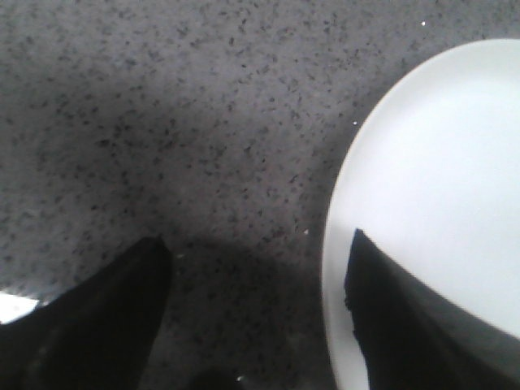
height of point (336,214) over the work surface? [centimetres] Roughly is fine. 2 cm.
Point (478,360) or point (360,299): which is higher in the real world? Point (478,360).
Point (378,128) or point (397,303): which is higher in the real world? Point (397,303).
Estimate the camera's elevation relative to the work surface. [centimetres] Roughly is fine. 14 cm.
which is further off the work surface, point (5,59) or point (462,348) Point (462,348).
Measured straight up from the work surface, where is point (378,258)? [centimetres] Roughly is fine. 5 cm.
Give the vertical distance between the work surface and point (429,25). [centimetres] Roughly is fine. 0 cm.
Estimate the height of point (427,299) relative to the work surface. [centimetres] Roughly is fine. 7 cm.
